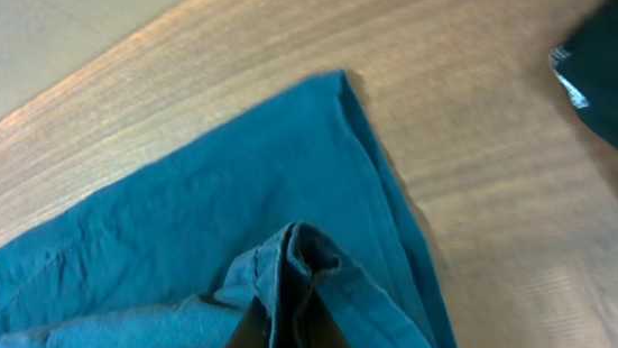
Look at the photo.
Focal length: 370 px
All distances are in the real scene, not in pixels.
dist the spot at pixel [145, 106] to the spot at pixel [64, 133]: 11cm.
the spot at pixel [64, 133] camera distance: 36cm.
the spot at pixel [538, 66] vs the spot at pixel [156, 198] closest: The spot at pixel [538, 66].
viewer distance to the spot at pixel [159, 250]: 28cm.
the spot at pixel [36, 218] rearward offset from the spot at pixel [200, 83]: 6cm.
